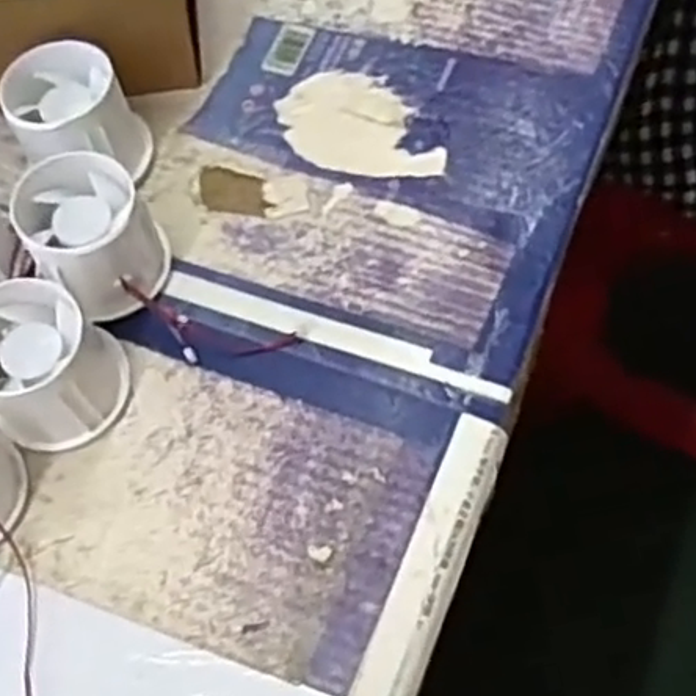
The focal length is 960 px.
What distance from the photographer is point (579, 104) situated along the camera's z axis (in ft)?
1.508

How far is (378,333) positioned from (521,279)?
0.220 ft

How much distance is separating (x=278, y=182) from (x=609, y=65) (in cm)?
17.3

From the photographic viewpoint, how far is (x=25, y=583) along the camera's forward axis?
14.88 inches

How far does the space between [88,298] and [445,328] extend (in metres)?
0.152

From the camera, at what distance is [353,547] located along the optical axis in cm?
37.3

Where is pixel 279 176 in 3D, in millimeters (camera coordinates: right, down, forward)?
(-32, -81, 458)

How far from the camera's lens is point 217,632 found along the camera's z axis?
36.2cm

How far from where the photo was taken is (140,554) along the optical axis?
381 millimetres

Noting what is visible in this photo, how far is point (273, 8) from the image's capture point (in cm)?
51.4

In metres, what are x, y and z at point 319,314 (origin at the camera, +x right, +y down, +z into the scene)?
(-0.013, -0.015, 0.421)

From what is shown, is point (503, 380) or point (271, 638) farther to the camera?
point (503, 380)

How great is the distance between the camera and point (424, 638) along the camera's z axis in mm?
356

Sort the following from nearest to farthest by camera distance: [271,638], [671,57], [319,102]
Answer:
[271,638]
[319,102]
[671,57]

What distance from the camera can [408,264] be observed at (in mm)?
429

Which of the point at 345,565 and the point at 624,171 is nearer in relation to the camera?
the point at 345,565

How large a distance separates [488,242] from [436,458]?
0.346ft

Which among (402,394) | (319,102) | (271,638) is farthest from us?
(319,102)

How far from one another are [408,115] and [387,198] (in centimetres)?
5.1

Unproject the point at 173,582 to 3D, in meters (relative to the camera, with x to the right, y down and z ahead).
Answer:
(-0.068, 0.091, 0.374)

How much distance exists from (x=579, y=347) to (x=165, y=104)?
24.81 inches

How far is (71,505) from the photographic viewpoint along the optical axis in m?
0.392

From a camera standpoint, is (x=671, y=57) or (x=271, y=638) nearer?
(x=271, y=638)
